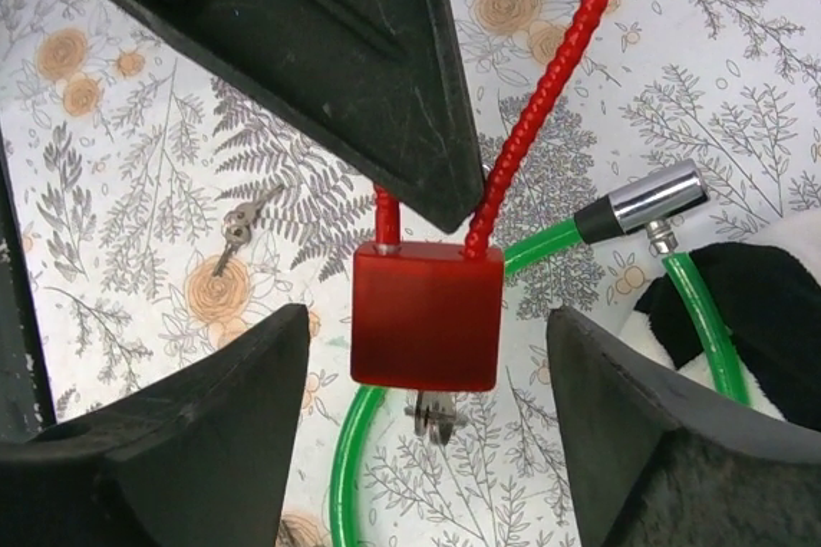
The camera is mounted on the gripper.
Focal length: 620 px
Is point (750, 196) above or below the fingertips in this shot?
above

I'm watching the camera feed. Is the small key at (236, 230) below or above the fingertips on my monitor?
above

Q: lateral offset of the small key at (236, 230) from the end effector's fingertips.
left 11.3 cm

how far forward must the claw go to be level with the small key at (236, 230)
roughly 15.6 cm

